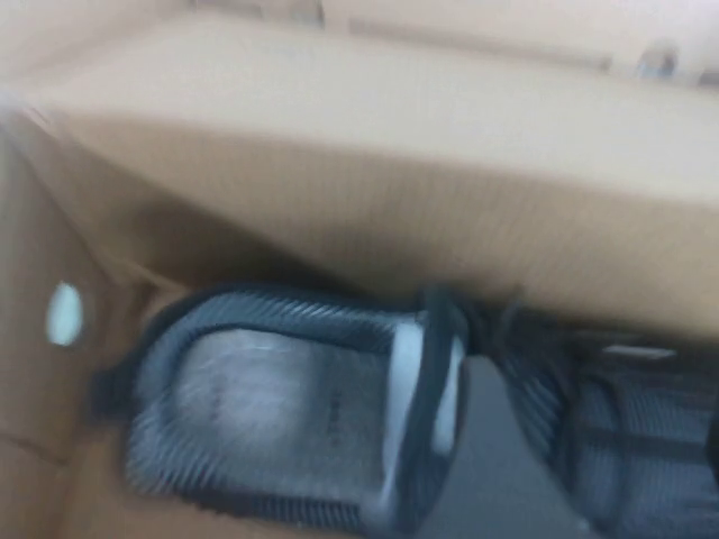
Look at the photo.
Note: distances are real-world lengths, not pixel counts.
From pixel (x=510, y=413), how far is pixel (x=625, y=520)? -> Close to 16.4 cm.
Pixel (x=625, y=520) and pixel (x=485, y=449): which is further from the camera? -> I think pixel (x=625, y=520).
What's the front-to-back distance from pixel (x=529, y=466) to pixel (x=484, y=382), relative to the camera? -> Looks like 2.6 cm.
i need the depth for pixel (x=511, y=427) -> Close to 8.7 cm.
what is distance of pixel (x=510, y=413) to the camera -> Depth: 9.1 cm.
